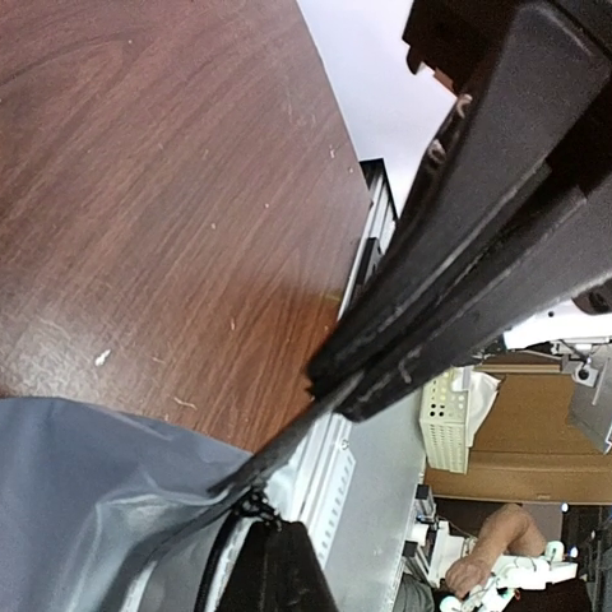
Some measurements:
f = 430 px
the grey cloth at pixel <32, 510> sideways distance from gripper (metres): left by 0.054
